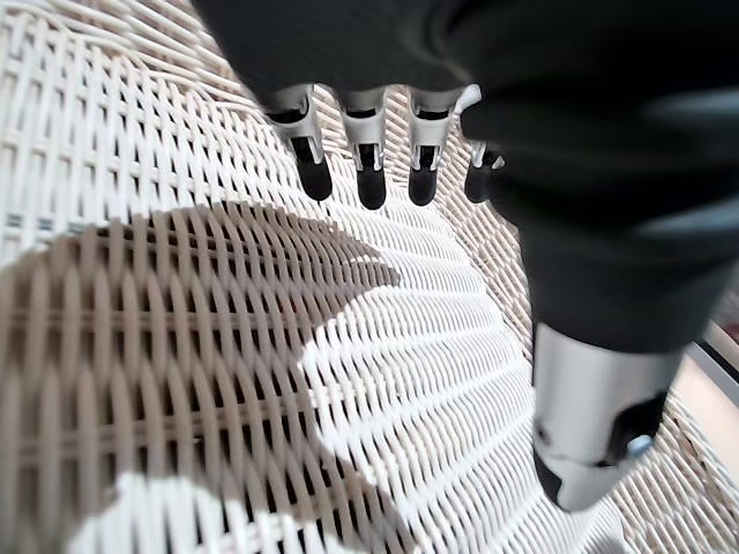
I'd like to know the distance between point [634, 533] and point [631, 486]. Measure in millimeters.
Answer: 26 mm
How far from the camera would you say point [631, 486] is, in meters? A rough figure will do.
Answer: 0.22 m
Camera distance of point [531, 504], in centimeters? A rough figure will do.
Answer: 16 cm
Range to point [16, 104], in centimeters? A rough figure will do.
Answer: 10 cm
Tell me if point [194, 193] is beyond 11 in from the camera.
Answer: no
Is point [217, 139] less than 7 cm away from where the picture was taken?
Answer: no
